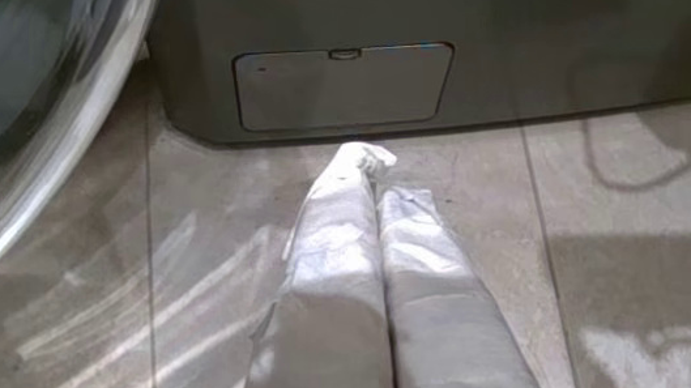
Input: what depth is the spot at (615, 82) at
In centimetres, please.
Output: 73.7 centimetres from the camera.
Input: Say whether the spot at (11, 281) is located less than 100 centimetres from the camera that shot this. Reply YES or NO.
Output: YES
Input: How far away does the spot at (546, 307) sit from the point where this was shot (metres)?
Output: About 0.714 metres from the camera.
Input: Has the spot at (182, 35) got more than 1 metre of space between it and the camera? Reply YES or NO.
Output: NO
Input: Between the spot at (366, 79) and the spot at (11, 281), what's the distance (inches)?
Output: It comes to 13.5 inches.
